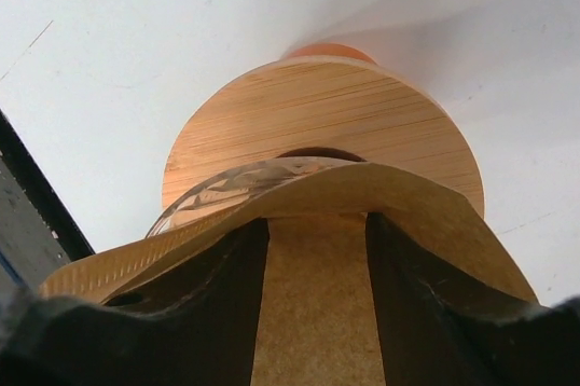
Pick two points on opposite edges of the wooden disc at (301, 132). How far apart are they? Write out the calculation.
Real size ~ 9.3 cm
Opposite edges: (182, 130), (462, 136)
Apparent size = sqrt((462 - 182)**2 + (136 - 130)**2) = 280 px
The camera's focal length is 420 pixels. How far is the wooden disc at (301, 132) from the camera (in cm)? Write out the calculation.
Depth = focal length * real size / apparent size = 420 * 9.3 / 280 = 14.0 cm
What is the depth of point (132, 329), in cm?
4.5
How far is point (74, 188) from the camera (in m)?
0.33
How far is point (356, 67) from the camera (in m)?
0.13
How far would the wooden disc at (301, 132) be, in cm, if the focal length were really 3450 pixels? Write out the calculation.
Depth = focal length * real size / apparent size = 3450 * 9.3 / 280 = 114.6 cm
